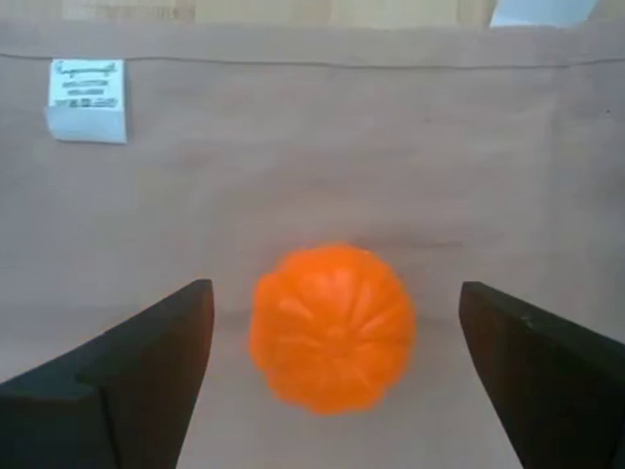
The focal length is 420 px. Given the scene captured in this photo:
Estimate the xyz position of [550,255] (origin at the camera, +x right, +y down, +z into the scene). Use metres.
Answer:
(0.085, 0.008, 0.153)

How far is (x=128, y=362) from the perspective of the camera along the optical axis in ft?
0.207

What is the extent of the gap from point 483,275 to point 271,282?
78 millimetres

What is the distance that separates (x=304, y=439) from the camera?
153 mm

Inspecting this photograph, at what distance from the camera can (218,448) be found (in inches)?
5.97

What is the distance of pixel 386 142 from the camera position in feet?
0.501

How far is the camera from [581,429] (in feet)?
0.228

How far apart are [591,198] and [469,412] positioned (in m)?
0.089

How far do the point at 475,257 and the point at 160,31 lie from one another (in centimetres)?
13.7

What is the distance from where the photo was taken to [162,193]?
147 mm

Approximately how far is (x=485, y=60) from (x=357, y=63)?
46mm

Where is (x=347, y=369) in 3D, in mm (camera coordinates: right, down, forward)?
(9, 36, 114)

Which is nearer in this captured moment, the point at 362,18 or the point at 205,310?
the point at 205,310

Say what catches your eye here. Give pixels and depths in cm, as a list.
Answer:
- orange toy pumpkin [332,325]: 11.4 cm
- white label [86,99]: 14.3 cm
- tan cloth [279,155]: 15.1 cm

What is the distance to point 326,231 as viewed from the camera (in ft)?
0.494

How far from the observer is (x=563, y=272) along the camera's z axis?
154 millimetres

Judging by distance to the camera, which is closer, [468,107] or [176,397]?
[176,397]
